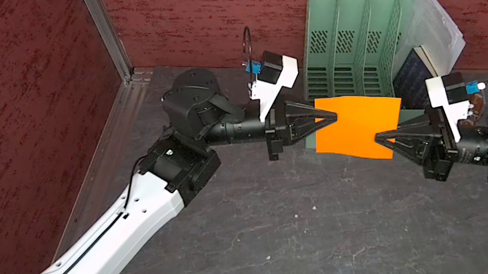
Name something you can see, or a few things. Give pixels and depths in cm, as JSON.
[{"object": "white paper sheets", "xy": [427, 26], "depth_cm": 100.8}]
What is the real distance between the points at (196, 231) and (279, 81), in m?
0.558
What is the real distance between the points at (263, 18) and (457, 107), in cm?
73.2
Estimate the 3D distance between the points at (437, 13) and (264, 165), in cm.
57.7
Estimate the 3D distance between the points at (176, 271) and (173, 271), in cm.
0.7
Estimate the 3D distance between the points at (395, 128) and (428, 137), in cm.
4.7
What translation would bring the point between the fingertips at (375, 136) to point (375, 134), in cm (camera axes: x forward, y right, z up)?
-0.1, 0.0, 0.3
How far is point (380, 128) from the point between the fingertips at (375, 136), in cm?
1.5
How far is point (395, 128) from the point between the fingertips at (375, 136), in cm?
3.2
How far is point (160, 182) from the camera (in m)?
0.491
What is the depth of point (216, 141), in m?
0.553
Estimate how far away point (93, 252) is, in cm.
43.0
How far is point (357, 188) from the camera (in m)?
0.981
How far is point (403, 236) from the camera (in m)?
0.903
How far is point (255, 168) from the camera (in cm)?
101.3
